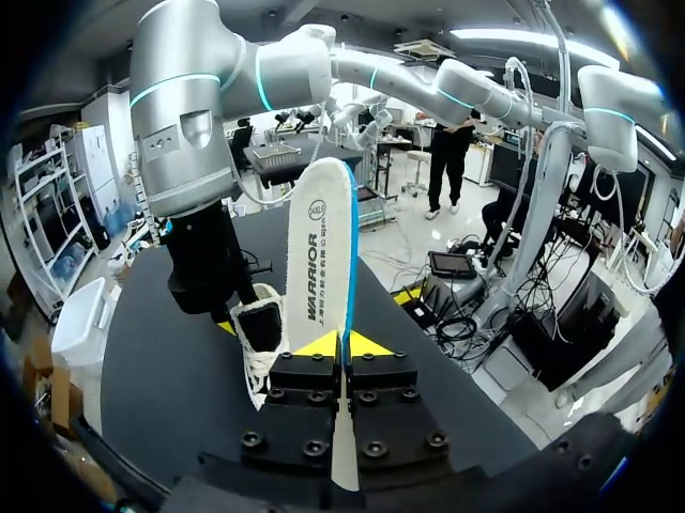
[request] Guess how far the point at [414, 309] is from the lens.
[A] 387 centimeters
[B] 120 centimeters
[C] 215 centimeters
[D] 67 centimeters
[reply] B
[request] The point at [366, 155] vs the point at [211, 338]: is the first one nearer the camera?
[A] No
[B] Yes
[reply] A
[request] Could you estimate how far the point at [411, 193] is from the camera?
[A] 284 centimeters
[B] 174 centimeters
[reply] A
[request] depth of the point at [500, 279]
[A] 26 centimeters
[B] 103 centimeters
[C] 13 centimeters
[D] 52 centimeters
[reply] B
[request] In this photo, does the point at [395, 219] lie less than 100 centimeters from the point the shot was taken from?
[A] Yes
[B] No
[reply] B
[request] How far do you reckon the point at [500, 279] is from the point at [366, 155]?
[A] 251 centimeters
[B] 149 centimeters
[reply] B
